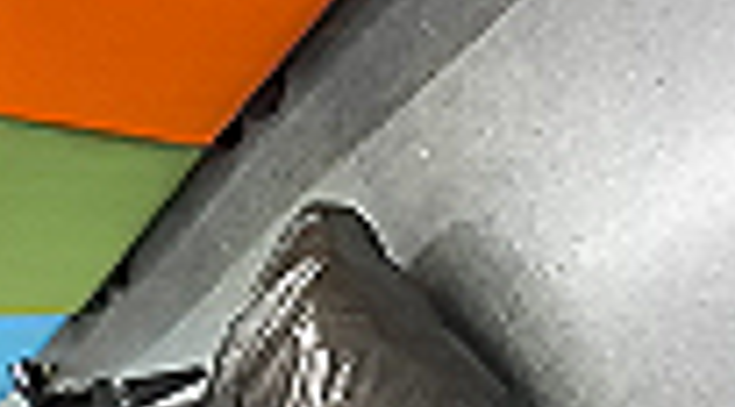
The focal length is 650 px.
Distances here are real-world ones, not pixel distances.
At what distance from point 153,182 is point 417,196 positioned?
1.471 feet

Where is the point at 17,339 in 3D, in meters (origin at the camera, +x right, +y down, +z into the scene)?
(-0.710, 0.281, 1.379)

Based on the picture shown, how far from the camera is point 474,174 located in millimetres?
715

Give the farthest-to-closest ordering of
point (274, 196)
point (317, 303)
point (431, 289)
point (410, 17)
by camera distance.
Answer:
point (274, 196)
point (410, 17)
point (431, 289)
point (317, 303)

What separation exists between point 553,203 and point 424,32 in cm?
29.0

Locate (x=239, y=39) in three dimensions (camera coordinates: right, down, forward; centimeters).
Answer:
(-15.1, -19.6, 80.8)

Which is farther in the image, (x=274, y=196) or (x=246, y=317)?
(x=274, y=196)

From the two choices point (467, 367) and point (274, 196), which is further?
point (274, 196)

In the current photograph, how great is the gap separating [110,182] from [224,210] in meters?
0.204

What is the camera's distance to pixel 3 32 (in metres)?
0.717

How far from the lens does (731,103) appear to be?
51.6cm

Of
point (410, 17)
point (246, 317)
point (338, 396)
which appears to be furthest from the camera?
point (410, 17)

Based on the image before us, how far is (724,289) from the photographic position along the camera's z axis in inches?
19.67

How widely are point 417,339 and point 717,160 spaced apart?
0.299 m

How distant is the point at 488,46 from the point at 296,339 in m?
0.387

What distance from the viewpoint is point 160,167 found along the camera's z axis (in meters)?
0.990

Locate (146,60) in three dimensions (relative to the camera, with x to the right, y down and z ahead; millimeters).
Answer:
(-256, -166, 799)

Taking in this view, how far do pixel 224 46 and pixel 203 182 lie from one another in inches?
17.06

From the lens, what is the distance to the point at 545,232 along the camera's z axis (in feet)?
2.080

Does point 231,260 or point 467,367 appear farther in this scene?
point 231,260

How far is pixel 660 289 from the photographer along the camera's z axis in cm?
53.9

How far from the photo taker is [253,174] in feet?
3.510

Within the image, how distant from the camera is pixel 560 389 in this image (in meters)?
0.600
